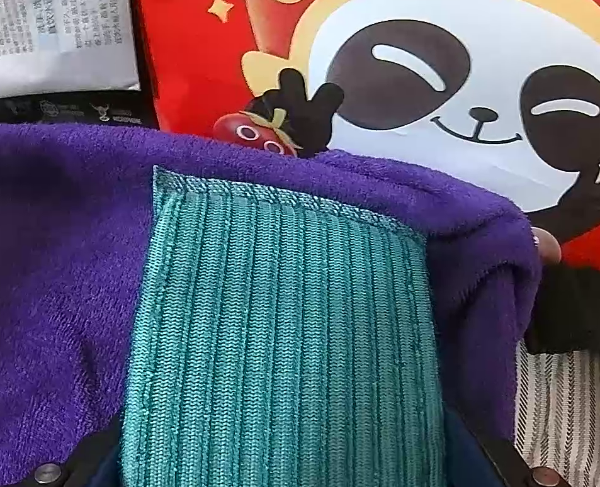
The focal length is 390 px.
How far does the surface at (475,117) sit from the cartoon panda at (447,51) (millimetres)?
23 mm

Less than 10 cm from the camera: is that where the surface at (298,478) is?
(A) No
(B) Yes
B

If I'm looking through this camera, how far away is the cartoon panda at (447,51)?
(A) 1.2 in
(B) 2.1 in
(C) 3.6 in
C

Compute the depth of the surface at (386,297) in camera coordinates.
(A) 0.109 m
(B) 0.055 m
A

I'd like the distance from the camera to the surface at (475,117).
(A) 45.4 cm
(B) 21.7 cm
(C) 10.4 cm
C

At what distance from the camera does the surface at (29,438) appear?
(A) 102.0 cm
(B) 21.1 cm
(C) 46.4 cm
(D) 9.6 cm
D

